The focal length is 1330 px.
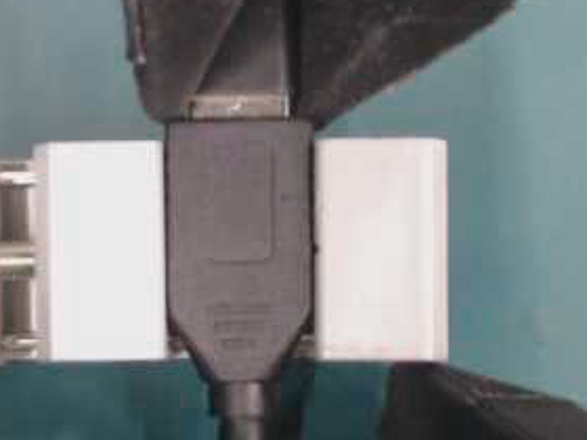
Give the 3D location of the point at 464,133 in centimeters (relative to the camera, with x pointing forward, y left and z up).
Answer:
(20.9, -2.6, 1.3)

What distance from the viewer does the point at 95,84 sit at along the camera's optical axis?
0.682 ft

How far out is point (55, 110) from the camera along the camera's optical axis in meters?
0.205

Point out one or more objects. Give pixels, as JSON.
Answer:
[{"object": "white clamp block", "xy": [107, 250]}, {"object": "female connector", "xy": [233, 254]}]

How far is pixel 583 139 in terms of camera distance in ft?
0.690

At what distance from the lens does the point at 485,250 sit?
0.201 meters

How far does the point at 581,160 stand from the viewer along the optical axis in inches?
8.22

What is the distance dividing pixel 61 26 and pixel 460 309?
7.7cm

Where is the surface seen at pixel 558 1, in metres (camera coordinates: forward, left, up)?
(0.220, -0.042, 0.035)

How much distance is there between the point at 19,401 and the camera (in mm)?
182

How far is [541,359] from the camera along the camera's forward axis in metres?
0.194

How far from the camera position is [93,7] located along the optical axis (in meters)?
0.215
